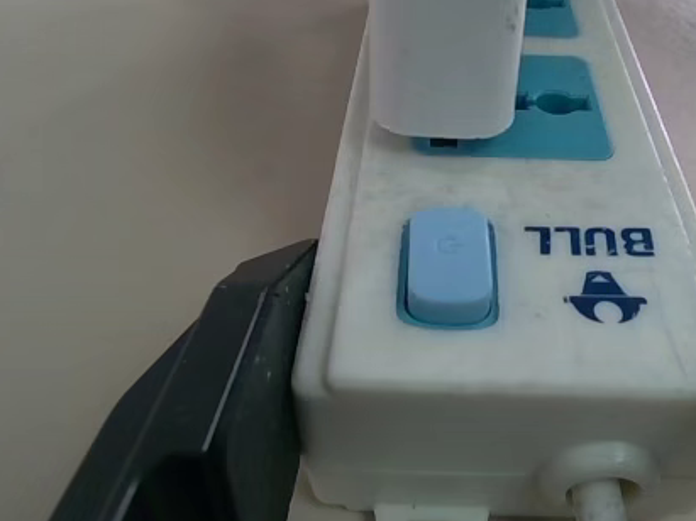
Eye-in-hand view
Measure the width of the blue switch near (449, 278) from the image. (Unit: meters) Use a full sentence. The estimated width of the blue switch near (449, 278) is 0.012 meters.
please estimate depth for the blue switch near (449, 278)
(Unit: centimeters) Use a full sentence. The blue switch near (449, 278) sits 8.4 centimeters from the camera.
